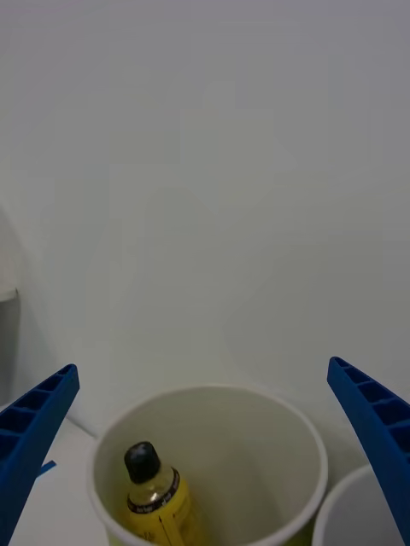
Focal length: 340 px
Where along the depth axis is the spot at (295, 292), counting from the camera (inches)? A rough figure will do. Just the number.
13
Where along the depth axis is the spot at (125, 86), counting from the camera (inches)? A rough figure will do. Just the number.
16
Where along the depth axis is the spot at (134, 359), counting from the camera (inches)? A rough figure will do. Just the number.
20
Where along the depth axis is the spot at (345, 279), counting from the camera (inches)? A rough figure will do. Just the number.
11
